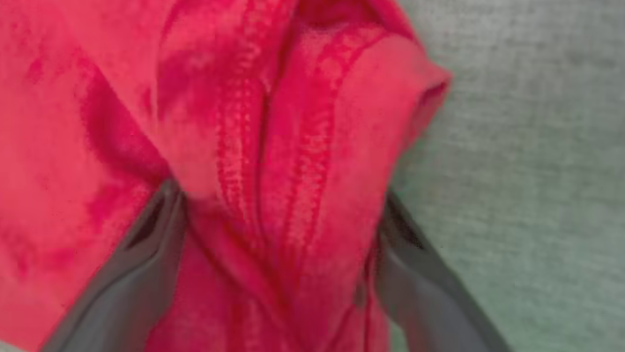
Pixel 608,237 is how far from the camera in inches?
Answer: 3.6 inches.
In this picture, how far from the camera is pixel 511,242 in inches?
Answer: 3.7 inches.
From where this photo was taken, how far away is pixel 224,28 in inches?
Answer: 3.2 inches.
